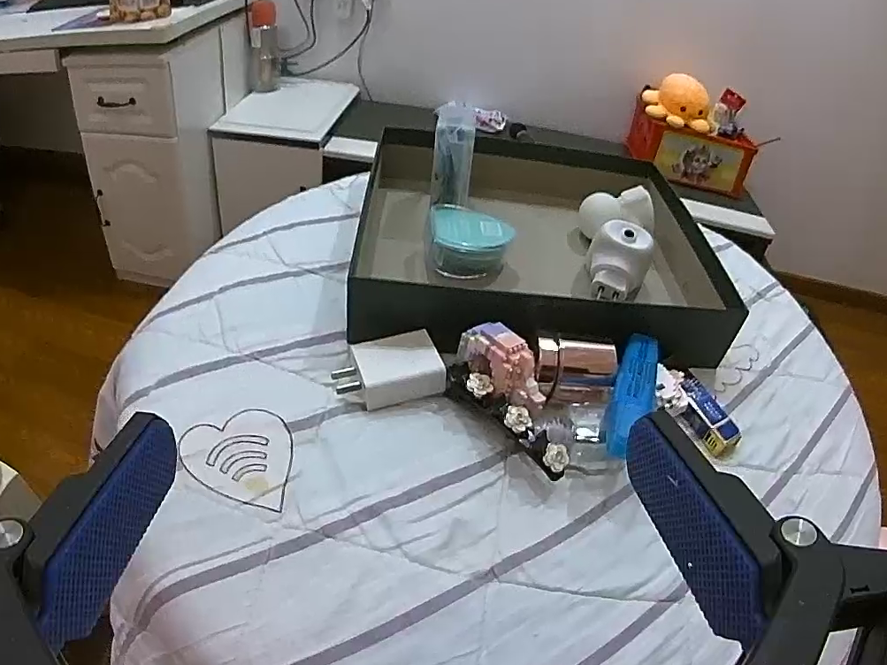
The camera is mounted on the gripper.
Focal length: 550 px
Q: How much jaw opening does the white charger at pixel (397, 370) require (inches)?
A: The white charger at pixel (397, 370) has a width of 1.6 inches.
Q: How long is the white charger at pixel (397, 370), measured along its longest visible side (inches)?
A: The true length of the white charger at pixel (397, 370), not its pixel size, is 2.6 inches.
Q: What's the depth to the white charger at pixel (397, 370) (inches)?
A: Relative to the camera, the white charger at pixel (397, 370) sits at a depth of 12.3 inches.
